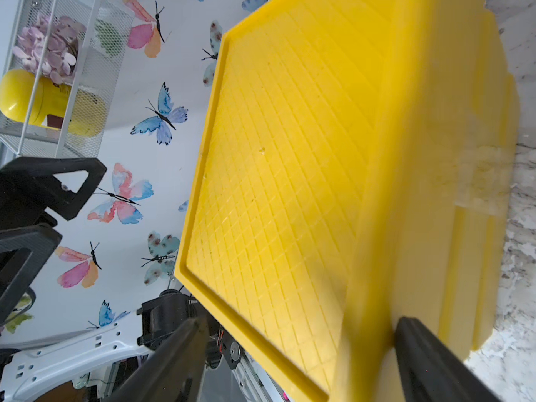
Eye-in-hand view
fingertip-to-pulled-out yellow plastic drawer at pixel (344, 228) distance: 0.043 meters
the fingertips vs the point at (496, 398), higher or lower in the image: higher
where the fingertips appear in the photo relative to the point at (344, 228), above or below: below
